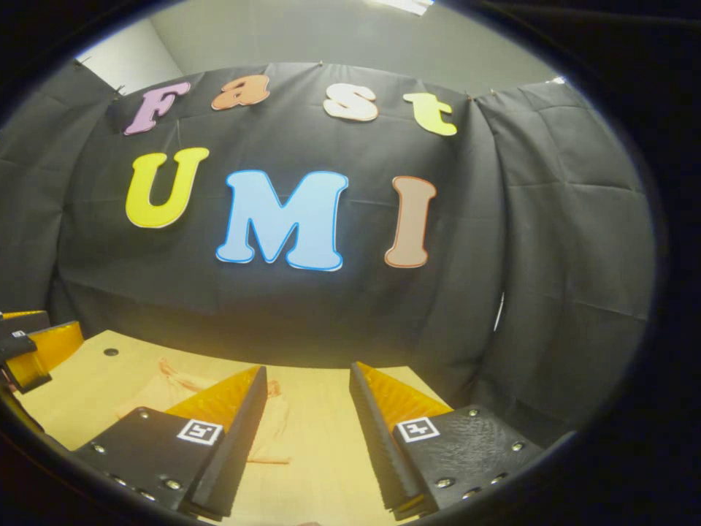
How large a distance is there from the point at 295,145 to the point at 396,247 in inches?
17.91

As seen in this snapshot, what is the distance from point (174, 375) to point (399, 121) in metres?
1.11

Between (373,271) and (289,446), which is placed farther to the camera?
(373,271)

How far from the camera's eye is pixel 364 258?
654mm

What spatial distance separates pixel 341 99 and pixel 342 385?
1041 millimetres

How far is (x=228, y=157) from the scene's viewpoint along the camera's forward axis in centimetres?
56.8

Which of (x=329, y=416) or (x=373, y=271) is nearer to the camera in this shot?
(x=329, y=416)

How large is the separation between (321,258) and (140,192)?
2.062ft

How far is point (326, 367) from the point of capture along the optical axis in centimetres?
67.3

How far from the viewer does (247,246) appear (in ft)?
1.91

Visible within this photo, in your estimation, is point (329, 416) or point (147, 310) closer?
point (329, 416)

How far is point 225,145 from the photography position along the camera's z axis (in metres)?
0.56

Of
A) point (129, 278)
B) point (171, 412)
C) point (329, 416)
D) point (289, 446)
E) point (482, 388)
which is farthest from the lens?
point (482, 388)

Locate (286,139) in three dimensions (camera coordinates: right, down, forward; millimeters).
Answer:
(-175, -432, 602)

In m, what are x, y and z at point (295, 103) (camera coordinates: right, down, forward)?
(-0.151, -0.619, 0.601)

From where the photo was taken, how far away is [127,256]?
18.50 inches

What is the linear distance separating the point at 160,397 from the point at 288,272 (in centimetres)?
50.1

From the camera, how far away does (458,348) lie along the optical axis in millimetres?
684

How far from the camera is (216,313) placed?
0.57 m

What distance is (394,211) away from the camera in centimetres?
65.9

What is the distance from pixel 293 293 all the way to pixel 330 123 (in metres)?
0.61

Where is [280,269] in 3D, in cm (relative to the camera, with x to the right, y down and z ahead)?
(-18.7, 2.1, 60.5)

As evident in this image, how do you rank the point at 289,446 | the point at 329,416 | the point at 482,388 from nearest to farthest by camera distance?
the point at 289,446, the point at 329,416, the point at 482,388
